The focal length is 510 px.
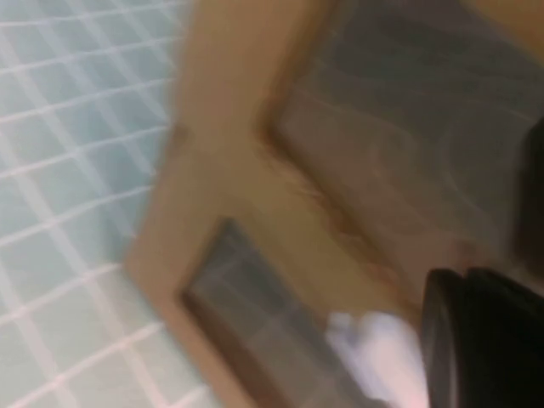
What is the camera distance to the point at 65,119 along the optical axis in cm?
39.6

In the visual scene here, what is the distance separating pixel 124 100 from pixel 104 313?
194 mm

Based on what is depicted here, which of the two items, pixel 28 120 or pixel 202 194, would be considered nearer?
pixel 202 194

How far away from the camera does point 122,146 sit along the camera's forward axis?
0.397 metres

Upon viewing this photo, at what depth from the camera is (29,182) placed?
0.352 m

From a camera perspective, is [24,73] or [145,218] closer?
[145,218]

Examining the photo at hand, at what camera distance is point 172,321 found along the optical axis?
12.06 inches

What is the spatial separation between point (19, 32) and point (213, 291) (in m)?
0.308

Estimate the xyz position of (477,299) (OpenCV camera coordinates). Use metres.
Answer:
(0.039, 0.017, 0.096)

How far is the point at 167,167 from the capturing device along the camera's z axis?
0.257 meters

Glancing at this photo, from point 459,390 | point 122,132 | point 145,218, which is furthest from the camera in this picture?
point 122,132

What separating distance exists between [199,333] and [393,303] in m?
0.143

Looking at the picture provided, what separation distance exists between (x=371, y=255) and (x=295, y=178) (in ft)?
0.135

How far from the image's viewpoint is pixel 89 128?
398 millimetres

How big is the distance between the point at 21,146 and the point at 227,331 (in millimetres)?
206

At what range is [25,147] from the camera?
0.369 metres

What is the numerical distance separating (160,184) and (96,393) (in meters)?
0.121

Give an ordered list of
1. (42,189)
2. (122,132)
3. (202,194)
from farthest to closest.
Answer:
(122,132) → (42,189) → (202,194)

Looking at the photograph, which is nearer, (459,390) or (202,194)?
(459,390)

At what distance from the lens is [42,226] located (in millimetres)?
335

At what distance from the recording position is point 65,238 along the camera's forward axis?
33.4cm

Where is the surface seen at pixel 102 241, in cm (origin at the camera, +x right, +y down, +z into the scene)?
(-10.7, 2.1, 34.1)

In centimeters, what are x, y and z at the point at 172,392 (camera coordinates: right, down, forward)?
(-5.3, 10.4, 29.5)
